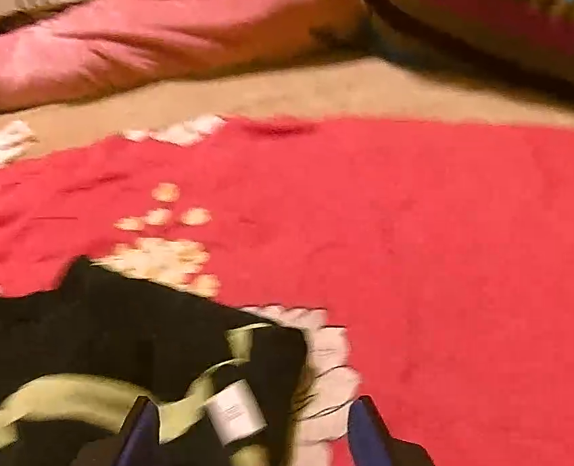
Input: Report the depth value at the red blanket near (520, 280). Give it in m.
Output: 0.223 metres or so.
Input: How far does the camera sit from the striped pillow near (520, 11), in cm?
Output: 43.2 centimetres.
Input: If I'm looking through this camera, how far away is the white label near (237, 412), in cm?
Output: About 14.4 centimetres from the camera.
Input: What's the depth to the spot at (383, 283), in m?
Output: I'd estimate 0.231 metres.
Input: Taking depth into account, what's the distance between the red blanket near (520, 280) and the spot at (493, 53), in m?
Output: 0.421 metres or so.
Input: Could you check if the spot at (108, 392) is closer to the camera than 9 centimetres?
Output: no
